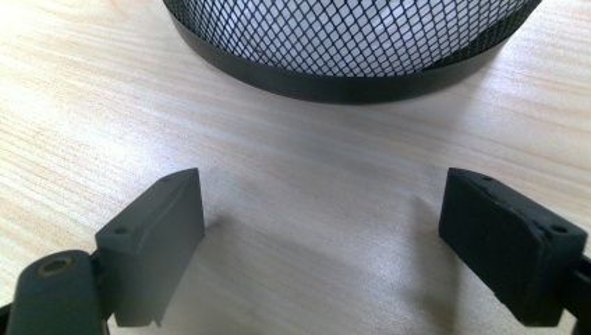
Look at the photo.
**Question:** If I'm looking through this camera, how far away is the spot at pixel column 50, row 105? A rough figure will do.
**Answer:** The camera is 13cm from the spot at pixel column 50, row 105.

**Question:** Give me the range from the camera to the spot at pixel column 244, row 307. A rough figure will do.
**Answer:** Its depth is about 9cm.

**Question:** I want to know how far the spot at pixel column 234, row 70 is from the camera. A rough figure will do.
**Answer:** 13cm or so.

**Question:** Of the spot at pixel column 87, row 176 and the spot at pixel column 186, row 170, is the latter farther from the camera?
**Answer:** nope

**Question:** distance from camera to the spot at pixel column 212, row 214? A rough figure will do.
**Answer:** The depth is 11cm.

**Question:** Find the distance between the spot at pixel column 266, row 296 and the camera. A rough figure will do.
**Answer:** Roughly 9cm.

